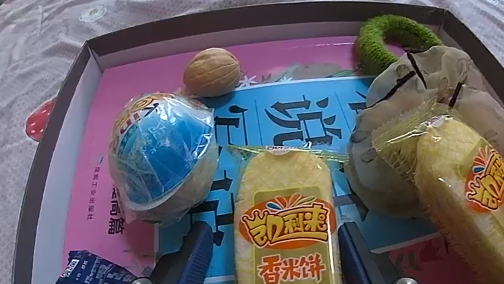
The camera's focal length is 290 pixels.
To crop this photo so the tan walnut is cut out but the blue foil sachet at (92, 277) stays in, which side should be trimmed: right or left? Return JSON. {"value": "right"}
Measured horizontally, which side edge of the photo is a shorter distance from the blue-and-white wrapped ball: right or left? Return JSON. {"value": "left"}
Which edge should a side-to-side scan start from, right or left, if the blue foil sachet at (92, 277) is meant to come ahead of the tan walnut? Return JSON. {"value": "left"}
Suppose the blue-and-white wrapped ball moved straight down the image without any sideways drift. Would it end up in the right half of the frame? Return JSON. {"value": "no"}
